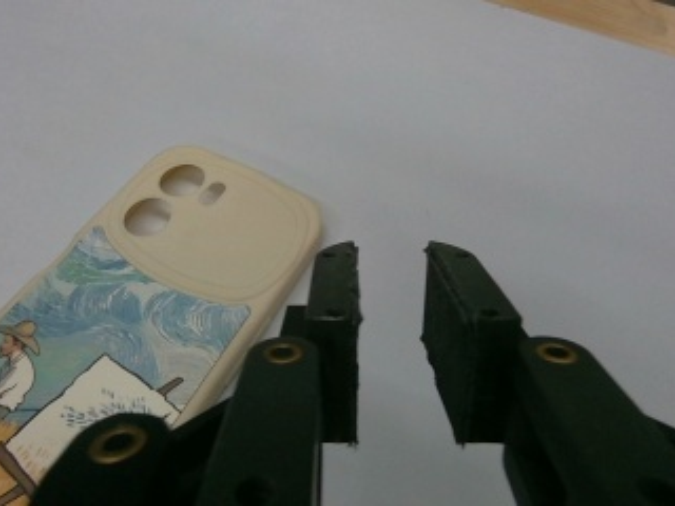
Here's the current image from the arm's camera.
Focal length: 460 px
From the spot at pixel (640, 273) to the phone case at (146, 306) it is 0.194 m.
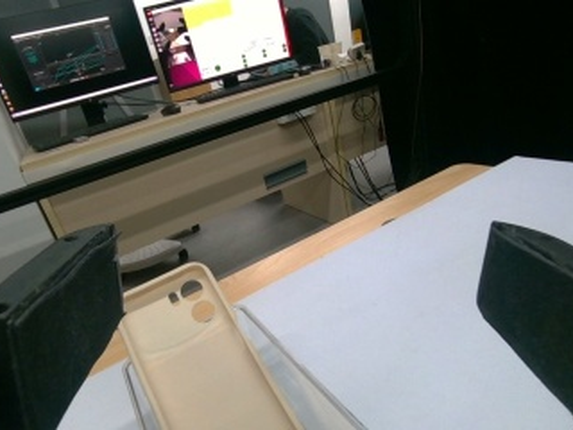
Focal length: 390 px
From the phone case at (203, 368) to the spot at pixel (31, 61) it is 1.636 m.
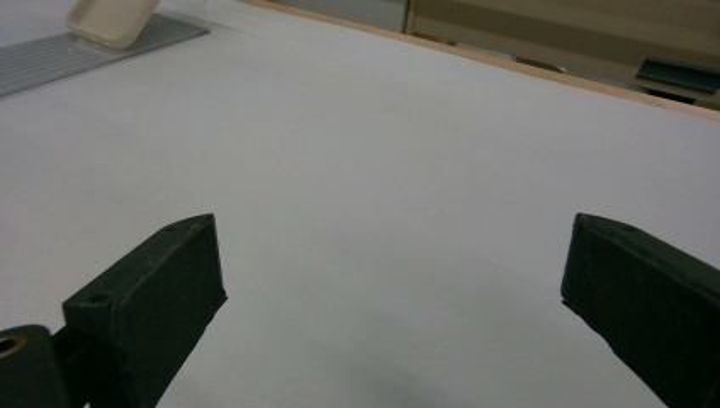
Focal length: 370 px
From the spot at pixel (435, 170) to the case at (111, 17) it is 0.339 m.
